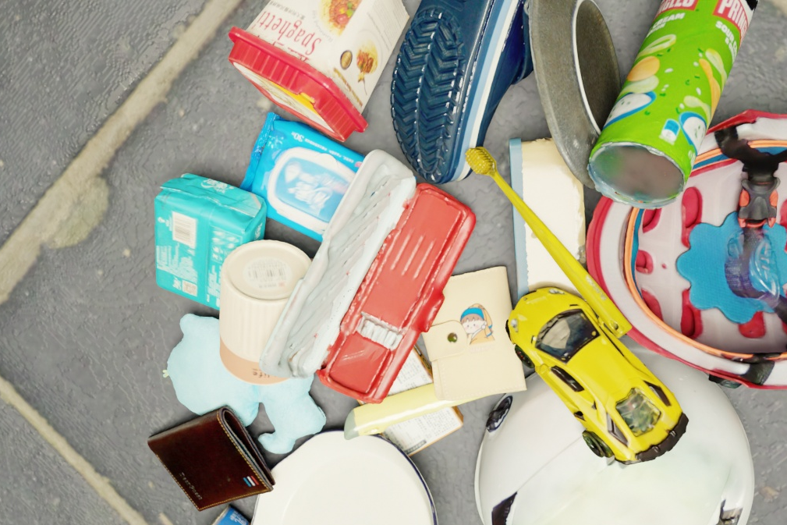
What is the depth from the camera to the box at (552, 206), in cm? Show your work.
Edges: (544, 139), (552, 286)
True size across the view ≈ 12.7 cm
Size in the image = √((552 − 544)² + (286 − 139)²) = 147 px
Focal length ≈ 720 px
Distance from the camera = focal length × true size ÷ size in the image = 720 × 12.7 ÷ 147 = 62.2 cm
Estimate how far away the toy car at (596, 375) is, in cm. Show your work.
Edges: (518, 301), (662, 453)
True size across the view ≈ 16.0 cm
Size in the image = √((662 − 518)² + (453 − 301)²) = 209 px
Distance from the camera = focal length × true size ÷ size in the image = 720 × 16.0 ÷ 209 = 55.1 cm
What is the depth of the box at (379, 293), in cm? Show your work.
Edges: (391, 155), (274, 376)
True size across the view ≈ 21.4 cm
Size in the image = √((391 − 274)² + (376 − 155)²) = 250 px
Distance from the camera = focal length × true size ÷ size in the image = 720 × 21.4 ÷ 250 = 61.6 cm
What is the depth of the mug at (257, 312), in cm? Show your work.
Edges: (271, 240), (242, 380)
True size across the view ≈ 12.9 cm
Size in the image = √((271 − 242)² + (380 − 240)²) = 143 px
Distance from the camera = focal length × true size ÷ size in the image = 720 × 12.9 ÷ 143 = 65.0 cm
